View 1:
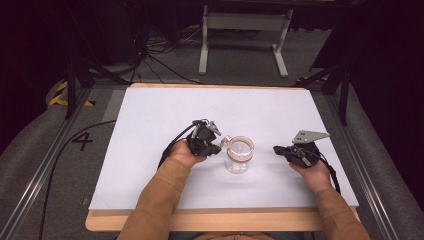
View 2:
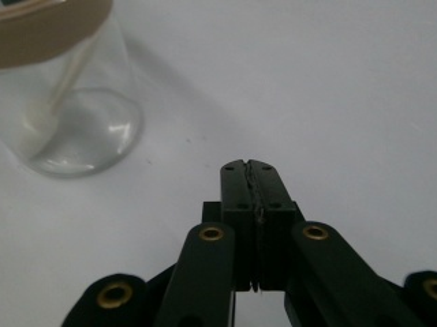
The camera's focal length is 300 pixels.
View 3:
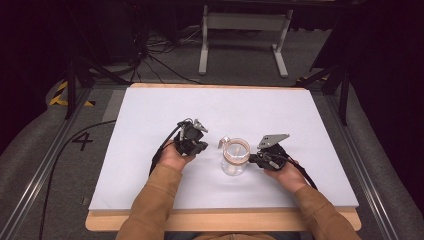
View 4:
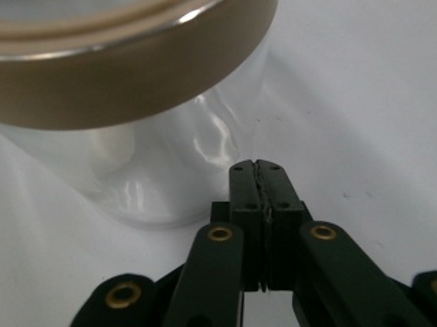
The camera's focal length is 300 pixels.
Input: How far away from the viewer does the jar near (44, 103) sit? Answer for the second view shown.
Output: 196 mm
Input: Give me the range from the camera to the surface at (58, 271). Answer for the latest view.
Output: 117 mm
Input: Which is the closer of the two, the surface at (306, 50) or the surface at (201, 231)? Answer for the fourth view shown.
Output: the surface at (201, 231)
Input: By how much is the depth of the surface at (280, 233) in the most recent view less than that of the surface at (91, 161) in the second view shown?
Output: 101 mm
